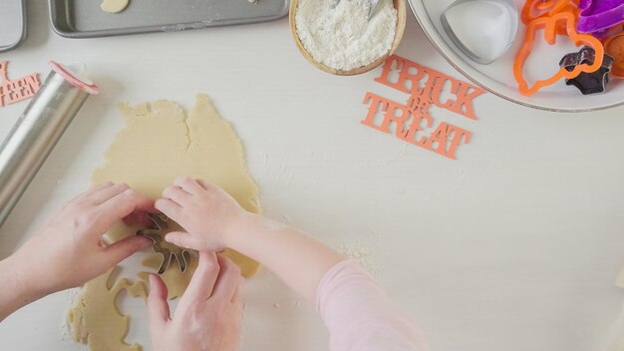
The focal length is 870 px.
The range from the camera to the metal cookie cutter seen at column 164, row 245 is 1010 mm.
From the plastic cookie cutter seen at column 551, row 41 to the metal cookie cutter seen at column 164, row 245 it is 498 mm.
A string stretched from the spot at column 401, row 171 to the spot at column 525, row 192 would measure 148 mm.
The photo places the spot at column 173, row 228 at a depth of 1009 mm.
The depth of the plastic cookie cutter seen at column 551, row 41 is 983 mm.
